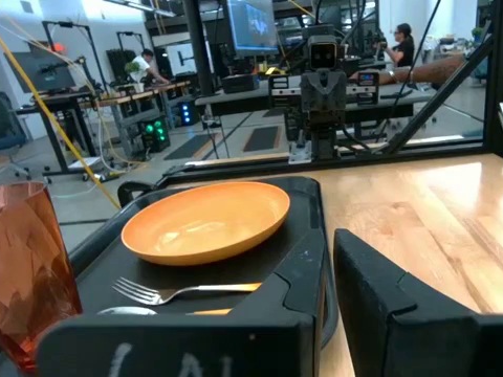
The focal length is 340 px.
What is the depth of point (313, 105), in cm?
56.7
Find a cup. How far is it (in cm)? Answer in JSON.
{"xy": [18, 291], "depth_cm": 28.8}
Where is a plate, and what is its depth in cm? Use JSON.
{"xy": [214, 220], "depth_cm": 58.4}
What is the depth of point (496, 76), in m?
0.687
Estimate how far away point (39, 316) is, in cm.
30.5
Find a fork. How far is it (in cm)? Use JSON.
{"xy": [153, 297], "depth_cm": 40.2}
